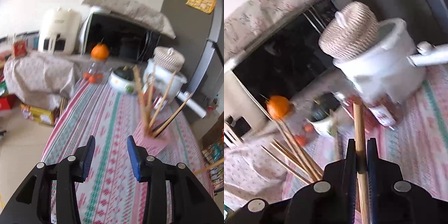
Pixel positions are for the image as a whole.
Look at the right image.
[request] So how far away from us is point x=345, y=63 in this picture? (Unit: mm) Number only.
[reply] 556
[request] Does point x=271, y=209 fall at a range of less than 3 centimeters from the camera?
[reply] No
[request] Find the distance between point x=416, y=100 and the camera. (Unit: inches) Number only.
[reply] 21.6
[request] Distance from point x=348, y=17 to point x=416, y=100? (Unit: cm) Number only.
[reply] 29.5
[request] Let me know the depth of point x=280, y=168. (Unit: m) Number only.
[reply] 0.880
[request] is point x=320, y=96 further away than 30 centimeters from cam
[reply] Yes
